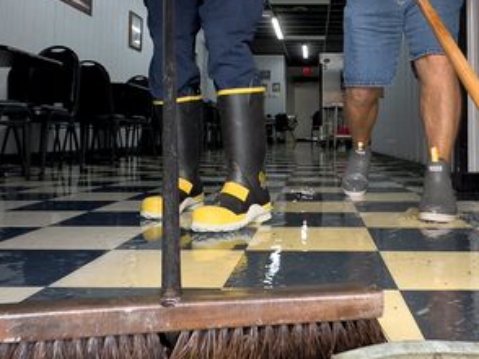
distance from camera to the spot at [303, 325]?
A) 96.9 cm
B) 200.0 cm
A) 96.9 cm
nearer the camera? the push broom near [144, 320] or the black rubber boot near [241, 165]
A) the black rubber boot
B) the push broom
B) the push broom
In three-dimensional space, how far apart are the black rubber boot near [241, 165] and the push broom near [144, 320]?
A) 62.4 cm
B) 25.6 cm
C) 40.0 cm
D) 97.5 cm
D) 97.5 cm
